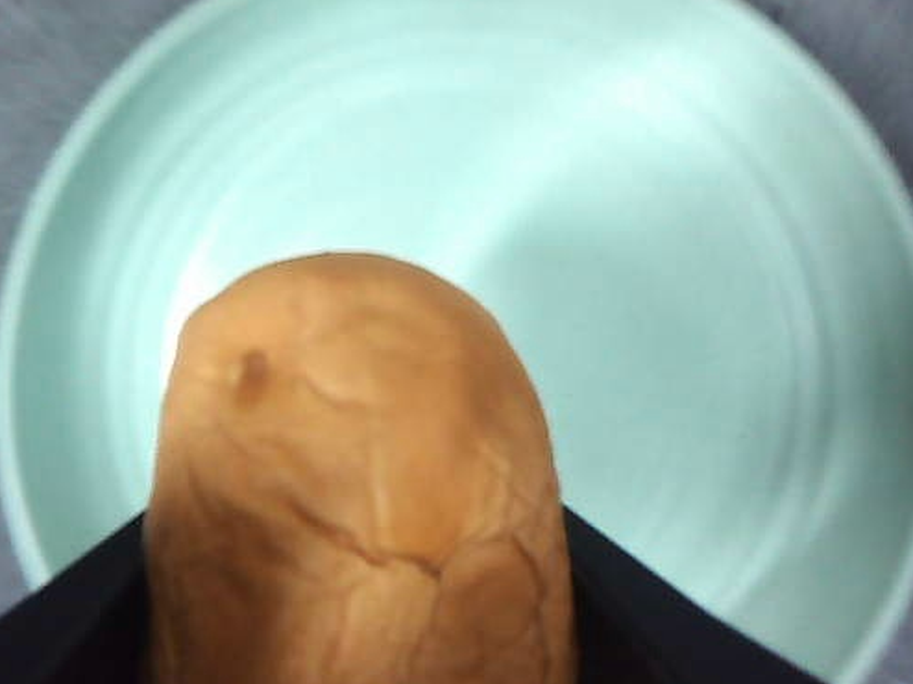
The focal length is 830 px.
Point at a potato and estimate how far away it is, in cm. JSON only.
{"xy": [355, 542], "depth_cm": 8.1}
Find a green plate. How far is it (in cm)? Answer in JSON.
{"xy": [531, 111], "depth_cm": 19.7}
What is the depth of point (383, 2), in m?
0.19
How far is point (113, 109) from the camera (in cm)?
19.2
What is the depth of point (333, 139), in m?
0.20
